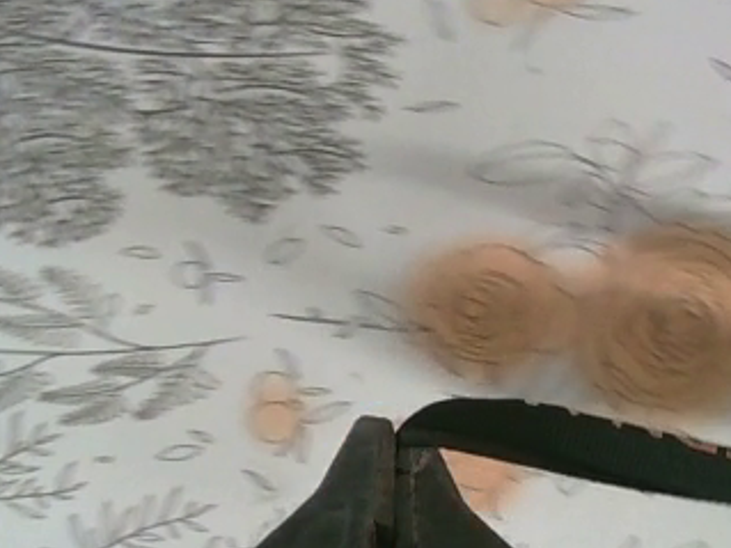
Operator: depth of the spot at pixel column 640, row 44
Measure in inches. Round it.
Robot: 7 inches
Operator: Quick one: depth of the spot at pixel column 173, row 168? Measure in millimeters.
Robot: 185 millimeters
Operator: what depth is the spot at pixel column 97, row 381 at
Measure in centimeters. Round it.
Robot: 19 centimeters
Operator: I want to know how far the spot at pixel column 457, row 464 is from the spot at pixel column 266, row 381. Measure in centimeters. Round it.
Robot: 5 centimeters
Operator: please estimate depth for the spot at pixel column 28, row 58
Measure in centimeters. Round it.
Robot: 18 centimeters
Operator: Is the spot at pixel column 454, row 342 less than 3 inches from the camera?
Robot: nope
